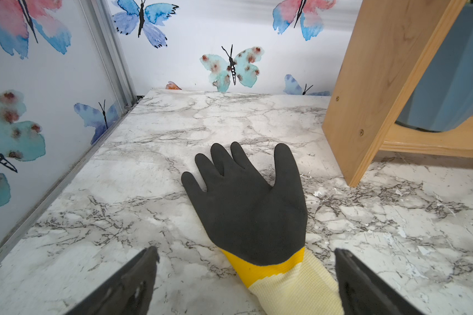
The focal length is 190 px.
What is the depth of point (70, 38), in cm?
32.9
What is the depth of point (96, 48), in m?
0.383
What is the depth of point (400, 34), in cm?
18.8
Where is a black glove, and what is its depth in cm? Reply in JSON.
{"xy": [253, 216], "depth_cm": 20.5}
